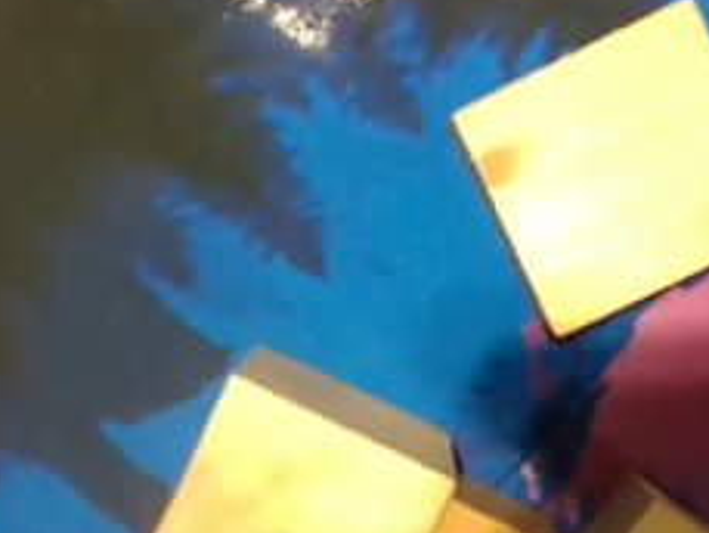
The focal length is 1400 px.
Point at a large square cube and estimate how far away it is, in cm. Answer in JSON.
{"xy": [623, 165], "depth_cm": 27.1}
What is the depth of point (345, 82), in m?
0.318
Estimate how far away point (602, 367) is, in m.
0.325
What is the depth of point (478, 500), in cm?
31.0
